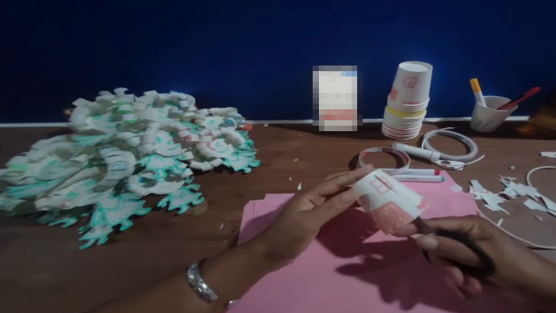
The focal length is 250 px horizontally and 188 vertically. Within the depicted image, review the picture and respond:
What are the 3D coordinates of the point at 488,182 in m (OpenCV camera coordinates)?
(0.313, 0.057, 0.317)

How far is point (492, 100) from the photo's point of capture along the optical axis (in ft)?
1.259

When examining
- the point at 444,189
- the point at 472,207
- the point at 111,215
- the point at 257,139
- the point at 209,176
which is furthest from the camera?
the point at 257,139

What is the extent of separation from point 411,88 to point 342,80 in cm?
12.3

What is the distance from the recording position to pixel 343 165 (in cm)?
40.6

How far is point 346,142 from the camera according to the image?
17.67 inches

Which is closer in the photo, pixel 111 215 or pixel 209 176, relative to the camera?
pixel 111 215

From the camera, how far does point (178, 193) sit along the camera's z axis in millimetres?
426

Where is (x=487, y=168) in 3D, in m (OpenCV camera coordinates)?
(0.332, 0.031, 0.336)

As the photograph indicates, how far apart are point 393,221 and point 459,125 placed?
1.156ft

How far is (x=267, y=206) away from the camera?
375mm

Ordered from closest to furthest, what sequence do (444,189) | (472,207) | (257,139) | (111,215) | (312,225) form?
(312,225), (472,207), (444,189), (111,215), (257,139)

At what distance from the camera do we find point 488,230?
0.671ft

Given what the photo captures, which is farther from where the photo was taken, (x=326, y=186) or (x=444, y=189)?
(x=444, y=189)

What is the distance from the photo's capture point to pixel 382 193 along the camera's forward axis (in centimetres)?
24.9

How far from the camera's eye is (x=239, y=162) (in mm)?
450

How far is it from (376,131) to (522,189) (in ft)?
0.865

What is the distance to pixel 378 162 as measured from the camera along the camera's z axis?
0.391m

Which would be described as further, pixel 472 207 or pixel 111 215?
pixel 111 215

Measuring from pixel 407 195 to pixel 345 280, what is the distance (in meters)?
0.138

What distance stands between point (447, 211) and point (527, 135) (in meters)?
0.289

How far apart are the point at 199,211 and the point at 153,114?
0.686 ft

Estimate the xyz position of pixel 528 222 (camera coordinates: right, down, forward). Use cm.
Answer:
(31.8, 11.9, 26.5)
